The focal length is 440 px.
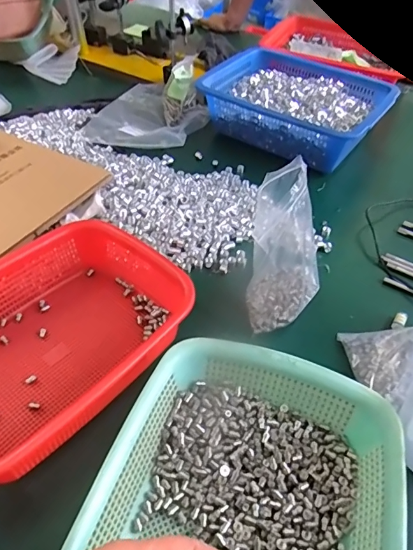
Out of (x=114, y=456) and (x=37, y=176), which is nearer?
(x=114, y=456)

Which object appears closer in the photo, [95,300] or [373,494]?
[373,494]

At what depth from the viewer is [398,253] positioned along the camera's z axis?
634 mm

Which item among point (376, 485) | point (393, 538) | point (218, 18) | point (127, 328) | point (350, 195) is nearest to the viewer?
point (393, 538)

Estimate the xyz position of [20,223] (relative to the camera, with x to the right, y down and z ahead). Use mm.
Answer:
(-237, -65, 561)

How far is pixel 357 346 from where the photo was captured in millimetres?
508

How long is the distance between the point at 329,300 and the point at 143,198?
1.006 ft

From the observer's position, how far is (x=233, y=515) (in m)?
0.375

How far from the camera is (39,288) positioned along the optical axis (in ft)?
1.793

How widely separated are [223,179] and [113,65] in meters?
0.512

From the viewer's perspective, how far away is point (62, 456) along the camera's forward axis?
41.5 centimetres

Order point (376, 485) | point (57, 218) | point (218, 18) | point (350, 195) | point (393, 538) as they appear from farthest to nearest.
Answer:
point (218, 18) > point (350, 195) > point (57, 218) > point (376, 485) > point (393, 538)

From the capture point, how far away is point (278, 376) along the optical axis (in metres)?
0.421

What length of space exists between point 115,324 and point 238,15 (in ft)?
3.356

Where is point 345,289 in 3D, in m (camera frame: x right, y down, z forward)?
(0.186, 0.019, 0.587)

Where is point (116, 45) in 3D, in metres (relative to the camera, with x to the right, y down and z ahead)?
(-0.213, -0.548, 1.048)

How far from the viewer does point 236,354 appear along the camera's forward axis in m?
0.421

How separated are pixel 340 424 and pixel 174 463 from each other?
16.1cm

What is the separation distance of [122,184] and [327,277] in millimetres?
342

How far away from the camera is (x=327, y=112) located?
757 millimetres

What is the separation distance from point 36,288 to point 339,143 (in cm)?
51.0

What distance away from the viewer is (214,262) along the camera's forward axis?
602mm

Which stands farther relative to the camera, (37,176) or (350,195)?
(350,195)
